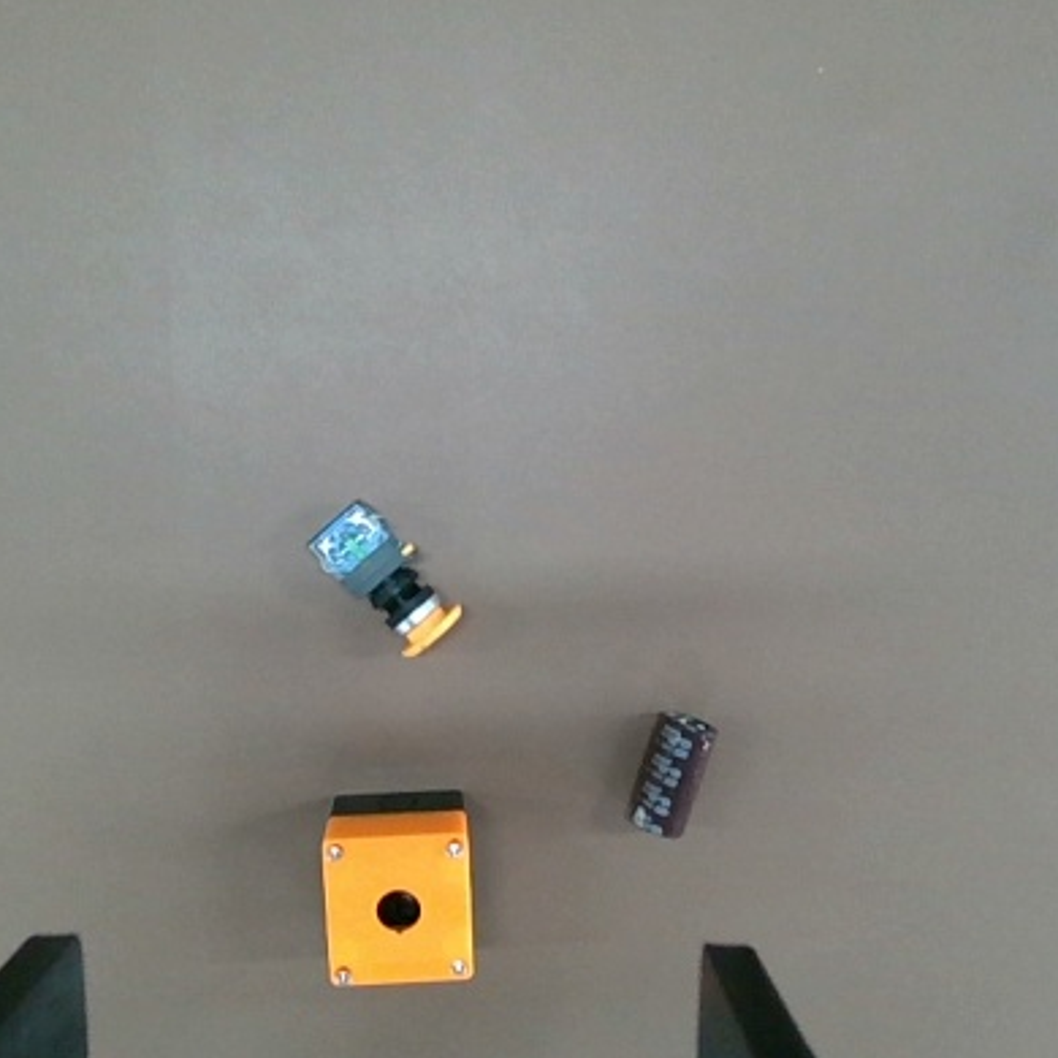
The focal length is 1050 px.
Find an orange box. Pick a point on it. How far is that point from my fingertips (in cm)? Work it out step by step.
Where the fingertips would meet: at (401, 969), depth ≈ 16.4 cm
Orange box: at (394, 855), depth ≈ 51.6 cm
Forward = object depth - fingertip depth = 51.6 - 16.4 = 35.2 cm
Right of the fingertips ≈ -2.6 cm
Down from the fingertips ≈ 7.2 cm
Distance = √(forward² + right² + down²) = √(35.2² + (-2.6)² + 7.2²) = 36.0 cm
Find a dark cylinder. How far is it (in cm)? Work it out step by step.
Position in the image: (671, 771)
Edges: (651, 833), (689, 717)
Size in pixels = √((689 - 651)² + (833 - 717)²) = 122 px
Physical size ≈ 6.5 cm
Distance from the camera = focal length · physical size / size in pixels = 1050 · 6.5 / 122 = 55.9 cm
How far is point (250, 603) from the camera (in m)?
0.555
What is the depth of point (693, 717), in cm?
57.0
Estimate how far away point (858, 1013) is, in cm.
60.9
